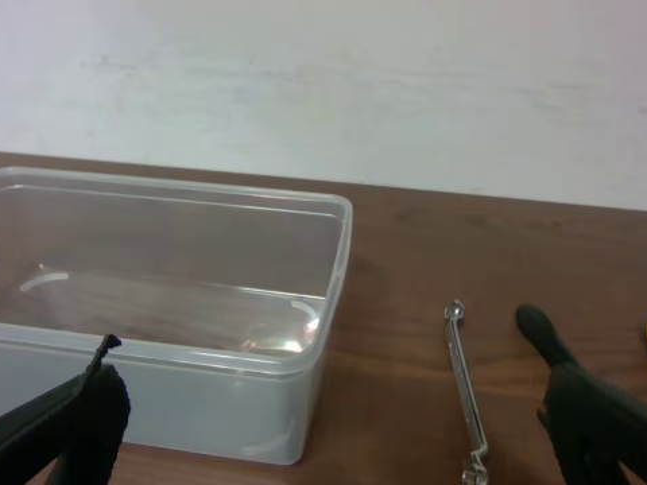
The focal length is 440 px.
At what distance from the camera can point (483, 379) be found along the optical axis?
1.049 ft

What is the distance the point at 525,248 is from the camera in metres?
0.479

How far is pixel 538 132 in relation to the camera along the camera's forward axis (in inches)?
21.18

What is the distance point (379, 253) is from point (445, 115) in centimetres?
21.4

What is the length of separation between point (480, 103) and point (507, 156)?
81 millimetres

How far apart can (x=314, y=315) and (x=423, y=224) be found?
0.214m

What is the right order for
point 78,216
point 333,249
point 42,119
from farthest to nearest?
point 42,119 > point 78,216 > point 333,249

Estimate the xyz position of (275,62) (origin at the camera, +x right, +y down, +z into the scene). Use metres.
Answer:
(-0.060, -0.228, 0.552)

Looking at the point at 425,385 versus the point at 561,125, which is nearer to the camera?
the point at 425,385

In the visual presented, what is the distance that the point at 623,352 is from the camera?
1.130ft

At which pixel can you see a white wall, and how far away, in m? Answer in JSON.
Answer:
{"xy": [444, 81], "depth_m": 0.527}

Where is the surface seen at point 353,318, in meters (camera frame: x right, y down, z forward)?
(0.026, 0.065, 0.375)

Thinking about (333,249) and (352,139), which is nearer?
(333,249)

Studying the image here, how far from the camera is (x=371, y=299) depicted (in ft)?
1.305

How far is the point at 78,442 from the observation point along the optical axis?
8.4 cm

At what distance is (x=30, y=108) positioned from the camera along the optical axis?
2.158ft

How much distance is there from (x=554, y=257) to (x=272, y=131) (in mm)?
386

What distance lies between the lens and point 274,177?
0.634 metres
